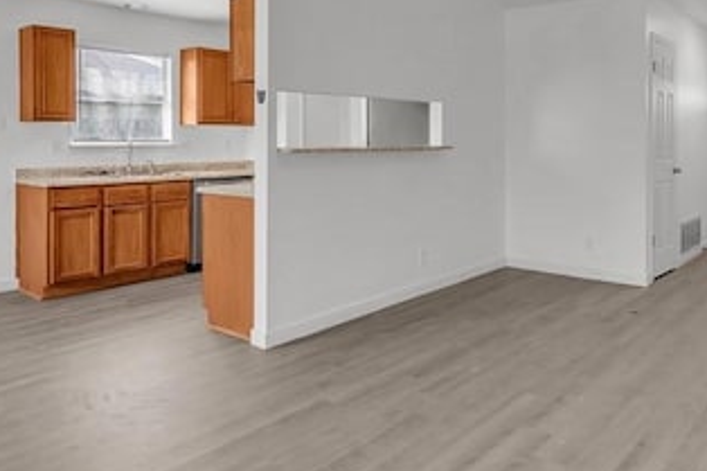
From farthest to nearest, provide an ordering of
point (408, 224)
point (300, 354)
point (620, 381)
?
point (408, 224), point (300, 354), point (620, 381)

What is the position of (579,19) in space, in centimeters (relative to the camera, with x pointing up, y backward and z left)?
(203, -517, -213)

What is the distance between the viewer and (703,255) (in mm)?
6307

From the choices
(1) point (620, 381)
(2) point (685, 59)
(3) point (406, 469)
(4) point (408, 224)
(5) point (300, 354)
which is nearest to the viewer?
(3) point (406, 469)

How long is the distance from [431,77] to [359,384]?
2695 millimetres

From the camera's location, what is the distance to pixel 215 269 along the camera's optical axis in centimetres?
438

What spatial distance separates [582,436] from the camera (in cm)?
265

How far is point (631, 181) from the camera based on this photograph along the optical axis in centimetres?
499

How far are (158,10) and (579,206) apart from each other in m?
4.55

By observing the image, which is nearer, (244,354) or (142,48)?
(244,354)

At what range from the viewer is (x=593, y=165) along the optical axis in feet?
17.2

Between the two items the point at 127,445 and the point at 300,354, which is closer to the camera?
the point at 127,445

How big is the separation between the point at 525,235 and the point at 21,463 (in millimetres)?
4365

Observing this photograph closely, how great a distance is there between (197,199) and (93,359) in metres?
2.48

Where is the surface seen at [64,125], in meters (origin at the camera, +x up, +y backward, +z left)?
(1.07, -6.02, 2.60)

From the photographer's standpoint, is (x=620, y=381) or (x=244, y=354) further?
(x=244, y=354)

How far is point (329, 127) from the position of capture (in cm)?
412

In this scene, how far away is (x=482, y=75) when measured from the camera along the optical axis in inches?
218

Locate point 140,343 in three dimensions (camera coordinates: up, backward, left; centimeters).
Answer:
(-64, -422, 128)

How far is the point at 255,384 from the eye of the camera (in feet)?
11.3

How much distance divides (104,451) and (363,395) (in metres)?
1.13

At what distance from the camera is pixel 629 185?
5017 millimetres

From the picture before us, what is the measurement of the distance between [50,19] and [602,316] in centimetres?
544
